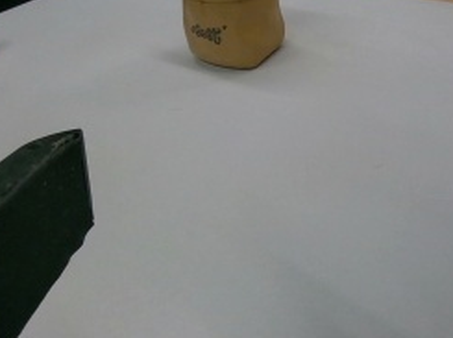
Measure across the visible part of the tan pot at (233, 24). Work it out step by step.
Actual size ~ 7.5 cm
Opposite edges: (184, 16), (277, 3)
Size in pixels = sqrt((277 - 184)**2 + (16 - 3)**2) = 94 px
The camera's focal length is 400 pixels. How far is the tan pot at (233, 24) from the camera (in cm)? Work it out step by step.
Distance = focal length * actual size / size in pixels = 400 * 7.5 / 94 = 31.9 cm
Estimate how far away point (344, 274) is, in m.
0.171
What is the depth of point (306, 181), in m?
0.217
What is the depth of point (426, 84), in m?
0.270
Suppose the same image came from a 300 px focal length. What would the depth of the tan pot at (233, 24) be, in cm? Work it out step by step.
Distance = focal length * actual size / size in pixels = 300 * 7.5 / 94 = 23.9 cm
